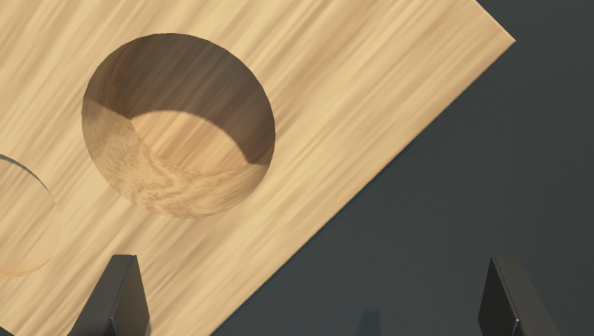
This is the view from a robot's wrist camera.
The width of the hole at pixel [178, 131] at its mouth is 0.049m.
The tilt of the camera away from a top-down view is 23°.
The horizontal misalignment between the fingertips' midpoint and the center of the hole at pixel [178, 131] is 0.046m.
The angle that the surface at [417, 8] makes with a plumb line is 90°.
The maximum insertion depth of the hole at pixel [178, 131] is 0.032m.
